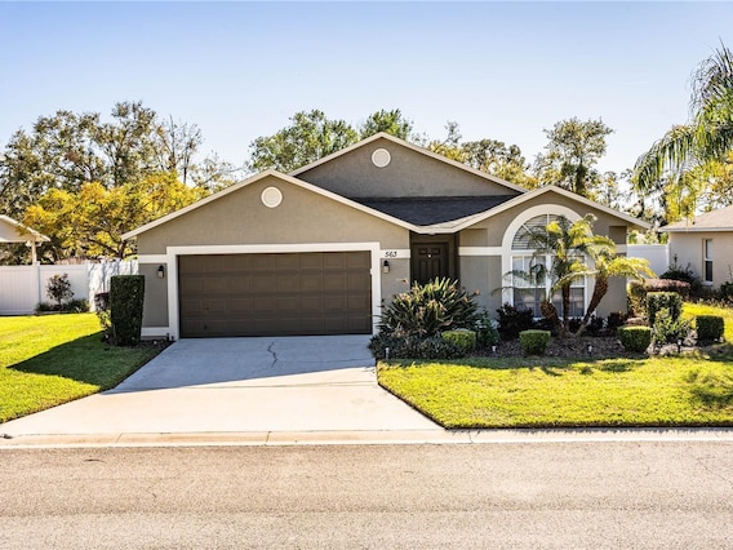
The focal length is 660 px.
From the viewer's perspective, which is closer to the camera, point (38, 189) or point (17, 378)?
point (17, 378)

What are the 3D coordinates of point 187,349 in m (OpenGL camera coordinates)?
(-4.08, -1.69, -14.93)

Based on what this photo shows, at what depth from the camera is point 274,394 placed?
35.3 feet

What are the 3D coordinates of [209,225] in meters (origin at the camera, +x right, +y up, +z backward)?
(-3.86, 1.22, -16.11)

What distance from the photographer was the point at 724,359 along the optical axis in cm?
1244

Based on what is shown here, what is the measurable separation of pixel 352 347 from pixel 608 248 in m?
5.94

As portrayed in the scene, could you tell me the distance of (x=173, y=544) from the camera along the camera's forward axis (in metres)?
5.57

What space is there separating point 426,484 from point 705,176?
13.2m

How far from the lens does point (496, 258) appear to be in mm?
16571

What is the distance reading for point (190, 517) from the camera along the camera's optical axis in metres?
6.11

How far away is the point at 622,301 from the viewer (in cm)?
1672

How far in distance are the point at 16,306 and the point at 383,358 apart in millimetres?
15702

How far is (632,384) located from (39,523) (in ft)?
28.5

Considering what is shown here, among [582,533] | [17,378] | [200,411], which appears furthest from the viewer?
[17,378]

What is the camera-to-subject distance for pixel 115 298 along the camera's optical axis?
14808 mm

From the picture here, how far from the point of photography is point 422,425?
899 centimetres

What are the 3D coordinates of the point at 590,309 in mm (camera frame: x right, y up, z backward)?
(4914, -751, -14481)

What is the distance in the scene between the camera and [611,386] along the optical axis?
10.5 m

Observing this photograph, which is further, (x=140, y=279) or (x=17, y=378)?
(x=140, y=279)

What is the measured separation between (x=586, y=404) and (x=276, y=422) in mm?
4436

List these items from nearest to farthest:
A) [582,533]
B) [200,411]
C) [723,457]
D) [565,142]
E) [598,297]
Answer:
1. [582,533]
2. [723,457]
3. [200,411]
4. [598,297]
5. [565,142]

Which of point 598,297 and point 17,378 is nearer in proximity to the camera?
point 17,378

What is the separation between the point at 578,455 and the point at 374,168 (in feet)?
45.2
